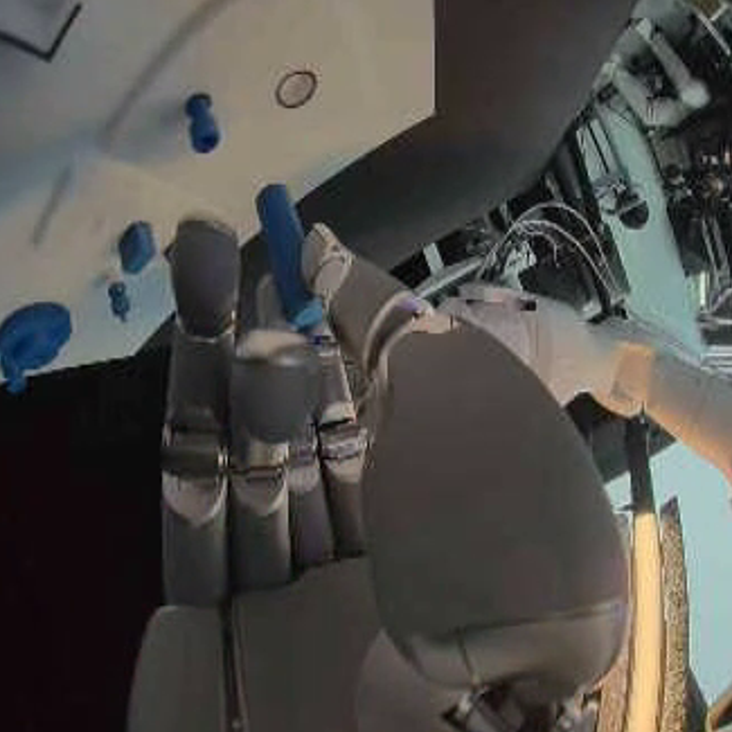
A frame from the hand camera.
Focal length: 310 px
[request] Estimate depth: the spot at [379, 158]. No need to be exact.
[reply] 25 cm
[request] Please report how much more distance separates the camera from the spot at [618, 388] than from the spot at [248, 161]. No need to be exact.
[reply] 18 cm
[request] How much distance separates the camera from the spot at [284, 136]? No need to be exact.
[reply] 17 cm
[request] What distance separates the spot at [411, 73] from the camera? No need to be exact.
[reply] 16 cm
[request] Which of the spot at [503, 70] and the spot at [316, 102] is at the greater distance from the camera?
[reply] the spot at [503, 70]
